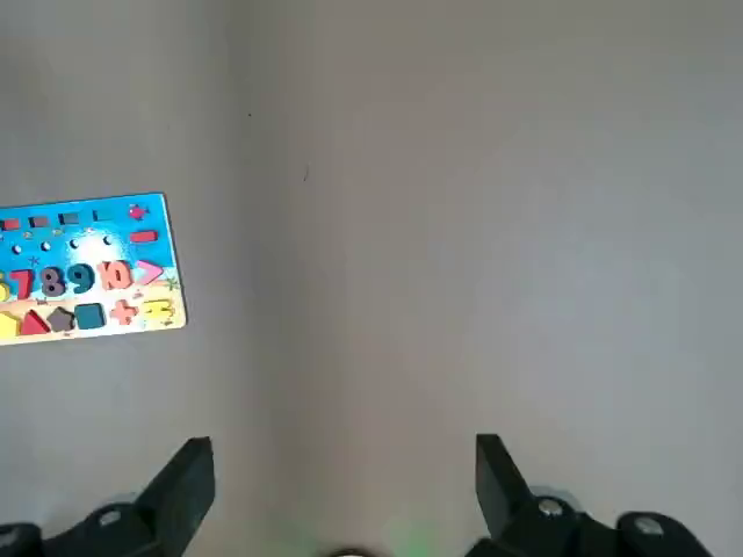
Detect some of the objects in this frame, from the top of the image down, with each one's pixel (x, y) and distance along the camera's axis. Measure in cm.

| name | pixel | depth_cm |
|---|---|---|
| colorful number puzzle board | [73, 269] | 58.7 |
| red number puzzle piece | [23, 277] | 58.9 |
| yellow puzzle piece | [160, 309] | 59.7 |
| dark blue square piece | [87, 316] | 59.8 |
| red triangle piece | [33, 324] | 60.1 |
| yellow puzzle piece | [9, 325] | 60.2 |

